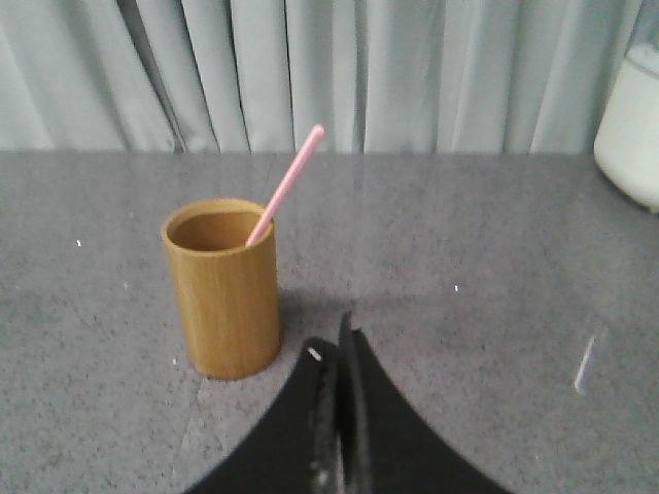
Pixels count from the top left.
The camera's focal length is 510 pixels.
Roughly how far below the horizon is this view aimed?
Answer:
About 35°
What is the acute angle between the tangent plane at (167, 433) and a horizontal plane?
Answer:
About 0°
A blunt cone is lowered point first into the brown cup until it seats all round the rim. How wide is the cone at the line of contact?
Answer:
About 76 millimetres
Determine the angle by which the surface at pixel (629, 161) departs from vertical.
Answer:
About 1°
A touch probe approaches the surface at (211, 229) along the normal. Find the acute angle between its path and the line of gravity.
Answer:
About 90°
